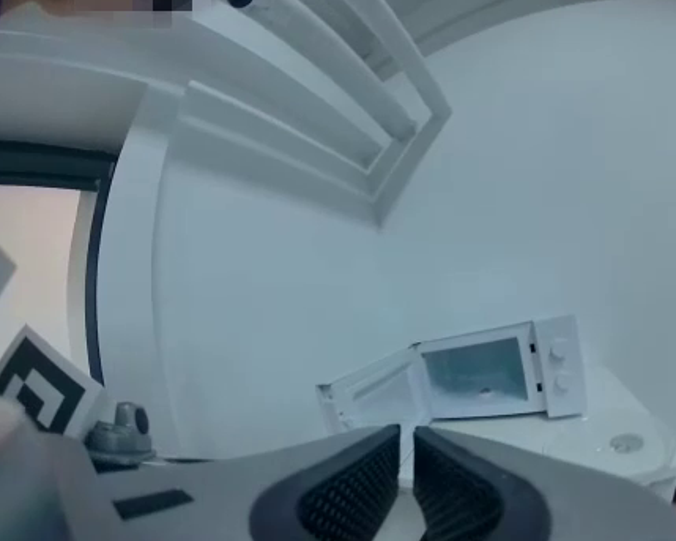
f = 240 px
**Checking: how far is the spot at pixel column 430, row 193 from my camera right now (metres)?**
1.018 m

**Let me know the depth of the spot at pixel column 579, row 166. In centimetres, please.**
58.7 cm

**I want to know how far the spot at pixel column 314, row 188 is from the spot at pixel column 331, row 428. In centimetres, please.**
86.2 cm

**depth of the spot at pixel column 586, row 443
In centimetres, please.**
20.6 cm

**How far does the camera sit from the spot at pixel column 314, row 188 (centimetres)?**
98.0 cm

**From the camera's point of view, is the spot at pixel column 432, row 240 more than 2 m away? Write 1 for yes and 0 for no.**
0

